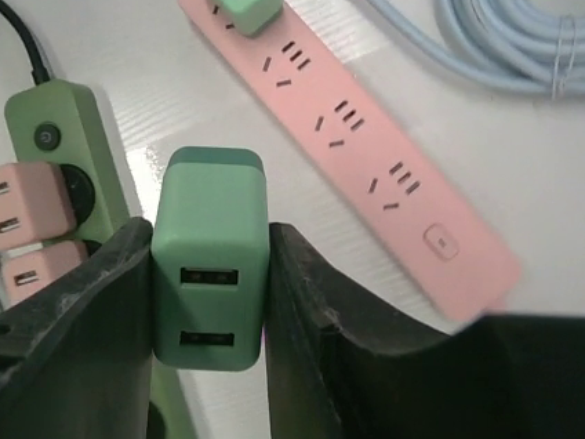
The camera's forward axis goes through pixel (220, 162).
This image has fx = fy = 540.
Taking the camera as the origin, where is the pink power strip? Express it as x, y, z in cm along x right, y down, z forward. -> (9.1, 1.6, 27.3)
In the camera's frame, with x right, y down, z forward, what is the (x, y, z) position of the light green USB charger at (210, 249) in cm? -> (-0.2, 1.8, 11.3)
